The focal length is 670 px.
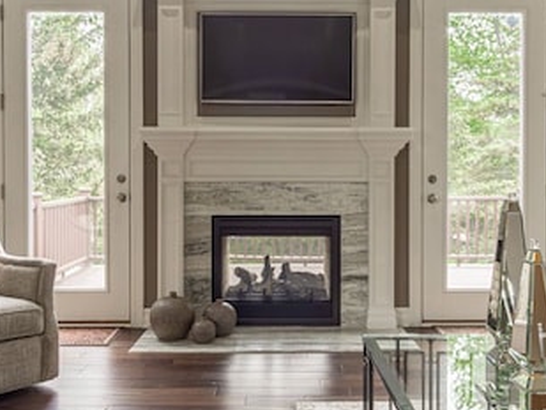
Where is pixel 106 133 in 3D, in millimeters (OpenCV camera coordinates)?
(-1165, -504, 4661)

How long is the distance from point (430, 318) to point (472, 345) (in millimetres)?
2008

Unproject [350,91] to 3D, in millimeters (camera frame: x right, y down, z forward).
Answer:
(539, -793, 4605)

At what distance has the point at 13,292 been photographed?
3.53 metres

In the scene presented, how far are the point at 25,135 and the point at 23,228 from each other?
66 cm

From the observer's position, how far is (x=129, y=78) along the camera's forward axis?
15.2 ft

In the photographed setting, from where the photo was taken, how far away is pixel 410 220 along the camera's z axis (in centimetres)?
471

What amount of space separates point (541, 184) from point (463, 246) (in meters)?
0.69

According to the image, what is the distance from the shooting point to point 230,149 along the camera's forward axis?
4570 mm

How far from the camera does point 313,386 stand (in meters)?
3.52

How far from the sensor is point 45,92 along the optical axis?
468cm

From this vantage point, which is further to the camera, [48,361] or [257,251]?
[257,251]

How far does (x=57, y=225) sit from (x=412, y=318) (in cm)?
260

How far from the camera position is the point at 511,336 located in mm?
2043

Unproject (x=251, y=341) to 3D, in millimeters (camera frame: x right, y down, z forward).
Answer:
(-137, 877, 4333)

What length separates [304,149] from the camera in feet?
15.0

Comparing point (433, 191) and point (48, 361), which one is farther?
point (433, 191)

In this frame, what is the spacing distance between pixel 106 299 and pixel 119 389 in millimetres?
1376

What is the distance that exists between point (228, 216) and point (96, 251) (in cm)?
98

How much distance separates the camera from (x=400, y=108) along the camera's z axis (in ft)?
15.3
